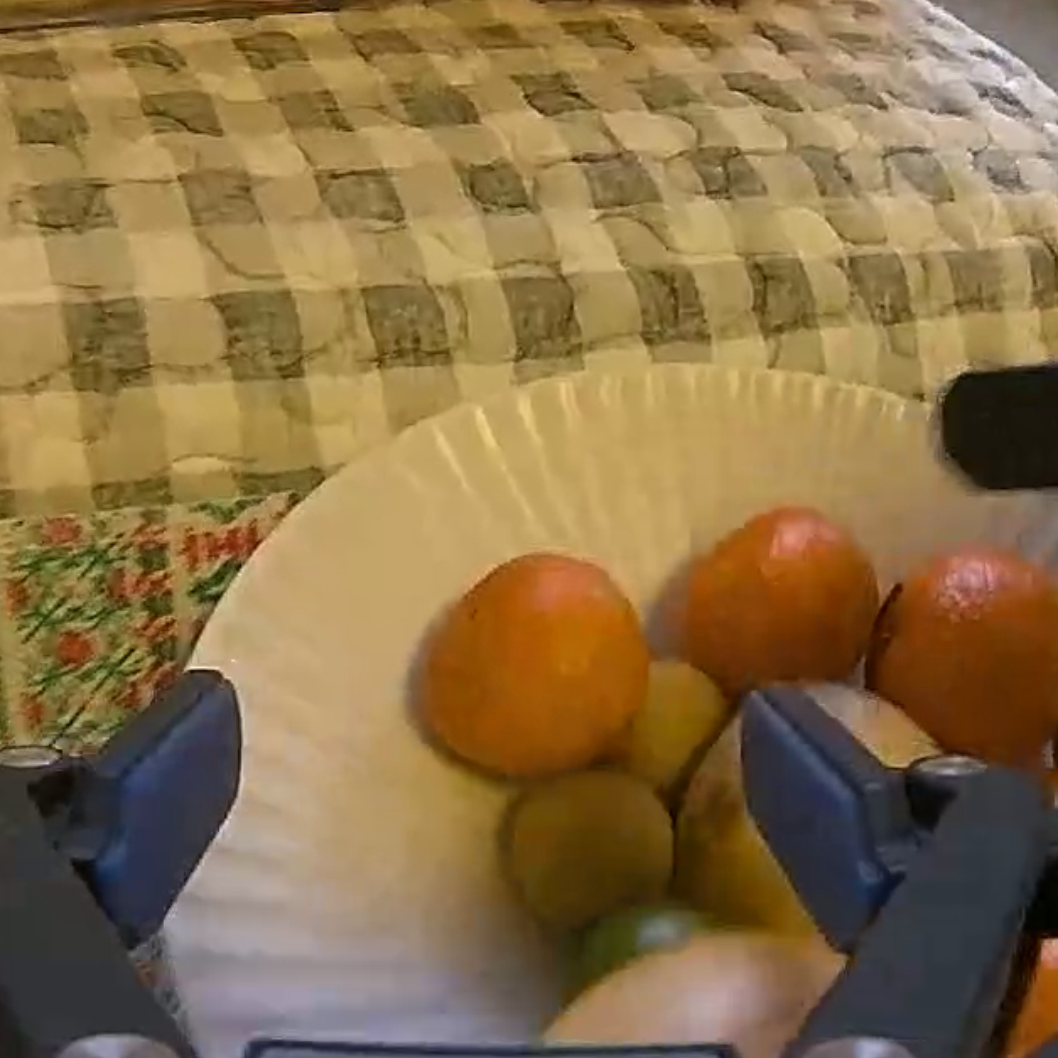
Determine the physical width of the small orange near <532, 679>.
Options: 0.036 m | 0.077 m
0.036 m
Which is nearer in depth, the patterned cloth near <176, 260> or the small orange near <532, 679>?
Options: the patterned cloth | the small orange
the small orange
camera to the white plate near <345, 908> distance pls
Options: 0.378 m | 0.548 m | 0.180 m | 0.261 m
0.180 m
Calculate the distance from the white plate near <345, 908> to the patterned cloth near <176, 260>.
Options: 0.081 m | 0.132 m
0.132 m
